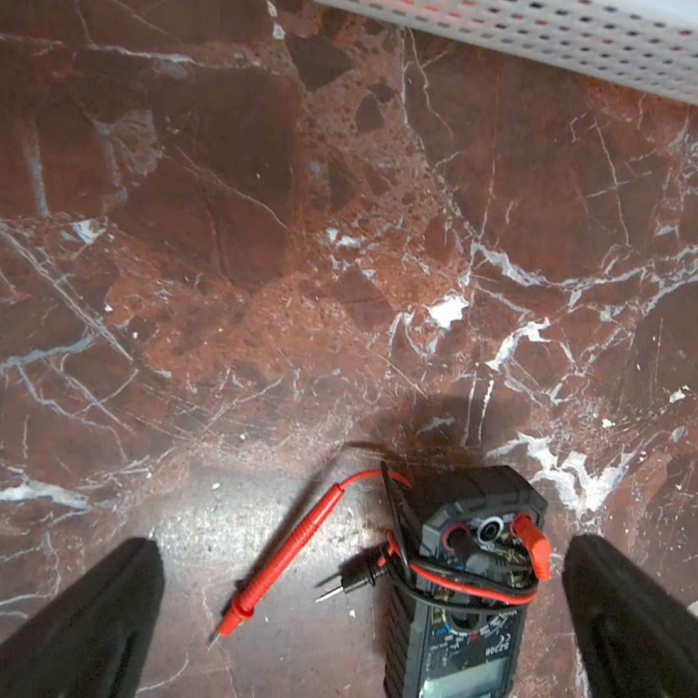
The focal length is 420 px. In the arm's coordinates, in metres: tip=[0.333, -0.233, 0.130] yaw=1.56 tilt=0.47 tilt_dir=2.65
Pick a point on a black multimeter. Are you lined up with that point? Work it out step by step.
Black multimeter: at (467, 591)
Going straight down, the gripper lands at: (307, 413)
Error right in the image ≈ 0.058 m
Error up in the image ≈ -0.056 m
Image right, in the arm's axes = (cos(yaw), sin(yaw)) = (cos(1.56), sin(1.56)) = (0.011, 1.000)
Image up, in the arm's axes = (-sin(yaw), cos(yaw)) = (-1.000, 0.011)
Move = error right × image right + error up × image up = 0.058 × (0.011, 1.000) + (-0.056) × (-1.000, 0.011) = (0.057, 0.057) m
Goal = tip + move = (0.333, -0.233) + (0.057, 0.057) = (0.390, -0.176) m
Distance to move = √(0.057² + 0.057²) = 0.081 m
Lined up (within 0.02 m)? 0.081 ≥ 0.02, so no
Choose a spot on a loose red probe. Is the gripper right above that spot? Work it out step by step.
Loose red probe: at (283, 565)
Going straight down, the gripper lands at: (307, 413)
Error right in the image ≈ -0.013 m
Error up in the image ≈ -0.064 m
Image right, in the arm's axes = (cos(yaw), sin(yaw)) = (cos(1.56), sin(1.56)) = (0.011, 1.000)
Image up, in the arm's axes = (-sin(yaw), cos(yaw)) = (-1.000, 0.011)
Move = error right × image right + error up × image up = -0.013 × (0.011, 1.000) + (-0.064) × (-1.000, 0.011) = (0.064, -0.014) m
Goal = tip + move = (0.333, -0.233) + (0.064, -0.014) = (0.397, -0.247) m
Distance to move = √(0.064² + (-0.014)²) = 0.066 m
Lined up (within 0.02 m)? 0.066 ≥ 0.02, so no
